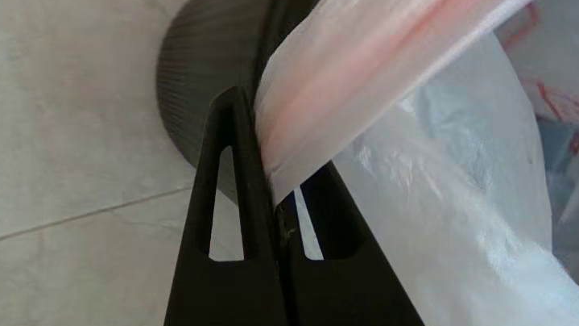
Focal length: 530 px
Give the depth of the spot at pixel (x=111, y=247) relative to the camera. Maybe 17.3 inches.
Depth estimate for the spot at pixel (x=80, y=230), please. Maybe 16.6 inches.
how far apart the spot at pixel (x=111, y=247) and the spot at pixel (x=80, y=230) My estimate is 1.3 inches.
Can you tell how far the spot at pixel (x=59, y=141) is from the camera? It's about 15.7 inches away.
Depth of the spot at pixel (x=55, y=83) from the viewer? It's about 15.3 inches away.
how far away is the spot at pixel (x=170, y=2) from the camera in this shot Maybe 16.5 inches.
